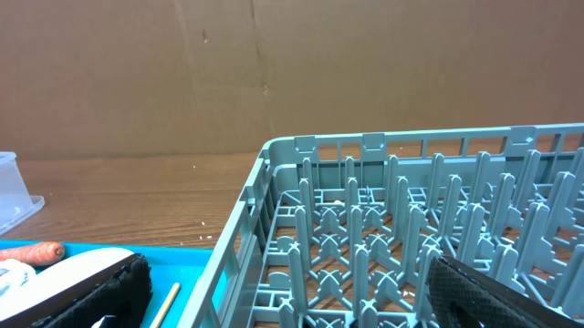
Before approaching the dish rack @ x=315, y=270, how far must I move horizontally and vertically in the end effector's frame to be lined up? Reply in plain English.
The alignment correction needed for the dish rack @ x=315, y=270 in the gripper's frame is 2.7 centimeters right and 16.7 centimeters down.
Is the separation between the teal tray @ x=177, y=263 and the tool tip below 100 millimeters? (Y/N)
N
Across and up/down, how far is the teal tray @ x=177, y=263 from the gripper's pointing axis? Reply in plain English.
In the tool frame, pointing the fingers straight at the teal tray @ x=177, y=263 calls for a shift of 13.6 centimeters left and 18.7 centimeters down.
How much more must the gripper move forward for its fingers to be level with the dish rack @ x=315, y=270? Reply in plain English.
Only counting the approach direction, the dish rack @ x=315, y=270 is forward of the fingertip plane by 17.1 centimeters.
